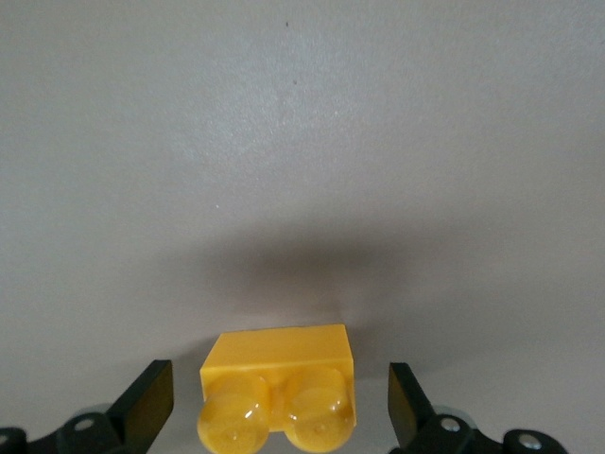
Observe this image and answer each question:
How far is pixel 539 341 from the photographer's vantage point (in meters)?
0.181

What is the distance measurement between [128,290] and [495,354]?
18.5 cm

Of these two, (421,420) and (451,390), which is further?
(451,390)

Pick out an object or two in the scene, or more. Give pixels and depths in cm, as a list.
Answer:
- yellow block [278, 397]: 14.4 cm

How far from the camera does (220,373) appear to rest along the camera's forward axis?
0.487 ft

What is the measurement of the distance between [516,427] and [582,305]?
7.0 centimetres

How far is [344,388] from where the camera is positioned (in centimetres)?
14.0

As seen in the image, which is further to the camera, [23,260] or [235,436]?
[23,260]

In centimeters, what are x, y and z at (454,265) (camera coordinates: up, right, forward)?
(-1.6, 7.2, 17.6)

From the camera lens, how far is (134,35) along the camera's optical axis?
162 millimetres

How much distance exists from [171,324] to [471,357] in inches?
5.90

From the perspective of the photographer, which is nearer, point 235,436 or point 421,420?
point 421,420

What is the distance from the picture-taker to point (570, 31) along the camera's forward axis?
16.2 cm

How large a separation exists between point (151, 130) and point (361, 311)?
130 mm

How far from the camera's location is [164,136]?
16.8cm

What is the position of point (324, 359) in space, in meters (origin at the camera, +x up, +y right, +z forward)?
(-0.052, 0.008, 0.148)

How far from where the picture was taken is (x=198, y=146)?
168mm

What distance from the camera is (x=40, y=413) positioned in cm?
18.6
